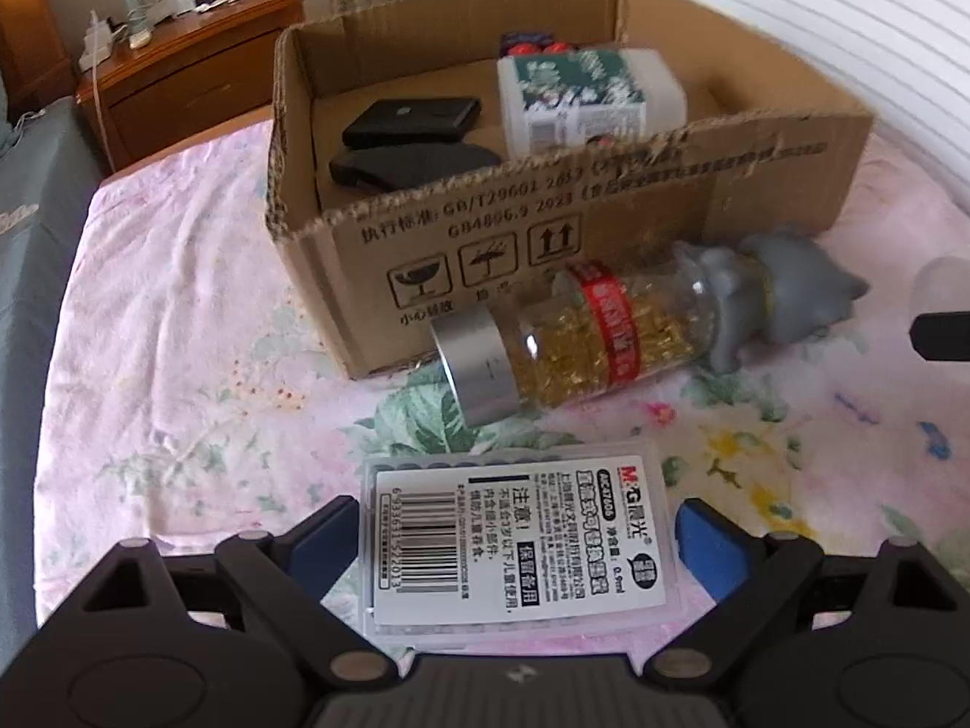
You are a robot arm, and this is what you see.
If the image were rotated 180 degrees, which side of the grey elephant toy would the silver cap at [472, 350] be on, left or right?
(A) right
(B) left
A
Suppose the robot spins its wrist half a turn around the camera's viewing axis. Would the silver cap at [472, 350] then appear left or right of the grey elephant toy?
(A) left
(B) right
B
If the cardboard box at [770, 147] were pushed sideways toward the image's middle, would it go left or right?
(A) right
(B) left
B
